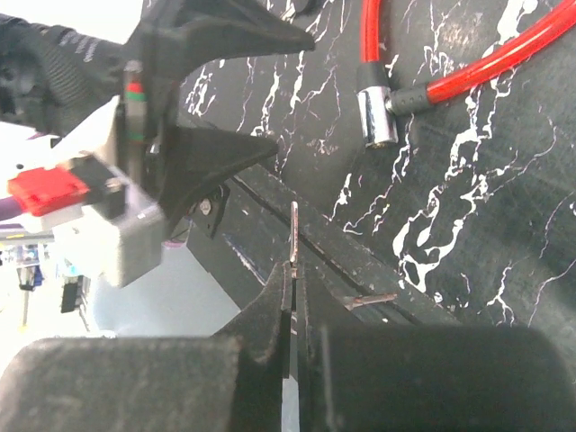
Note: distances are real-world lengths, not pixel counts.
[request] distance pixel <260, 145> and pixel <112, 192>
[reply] 16.5 cm.
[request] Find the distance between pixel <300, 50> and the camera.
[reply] 23.6 cm.
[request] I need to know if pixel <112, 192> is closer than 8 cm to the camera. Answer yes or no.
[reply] No.
